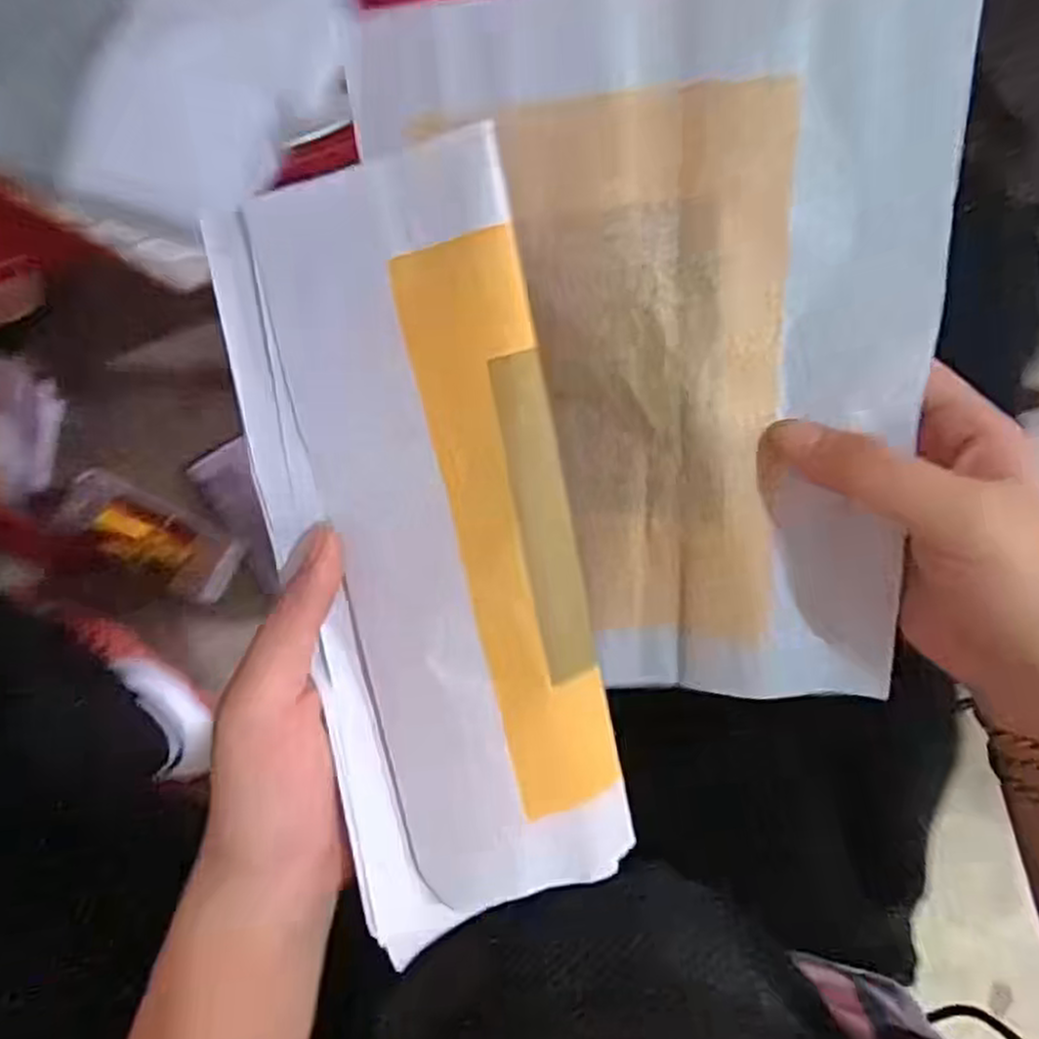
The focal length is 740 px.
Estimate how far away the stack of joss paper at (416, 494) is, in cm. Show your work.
Edge pixels: (348, 171), (490, 906)
Physical size ≈ 23.8 cm
Size in the image = √((490 − 348)² + (906 − 171)²) = 749 px
Distance = focal length × physical size / size in the image = 740 × 23.8 / 749 = 23.5 cm
